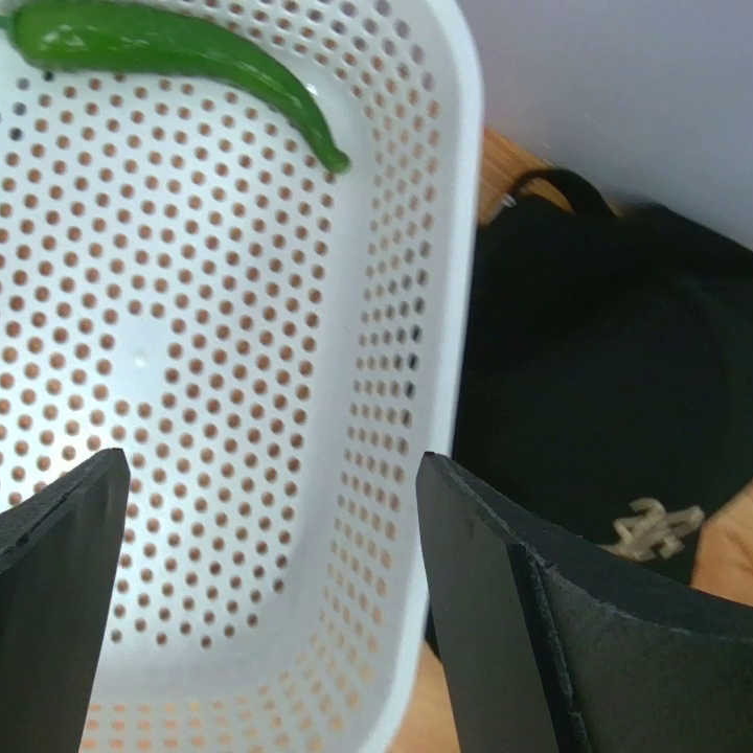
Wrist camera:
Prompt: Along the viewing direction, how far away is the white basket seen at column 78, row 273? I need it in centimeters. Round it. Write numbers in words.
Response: thirty-two centimetres

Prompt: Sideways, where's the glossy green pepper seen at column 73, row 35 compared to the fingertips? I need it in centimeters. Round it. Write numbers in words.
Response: left by nine centimetres

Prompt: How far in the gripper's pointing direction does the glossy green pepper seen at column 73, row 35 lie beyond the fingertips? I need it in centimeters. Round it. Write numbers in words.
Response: twenty-two centimetres

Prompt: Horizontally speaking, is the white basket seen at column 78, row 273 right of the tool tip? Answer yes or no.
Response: no

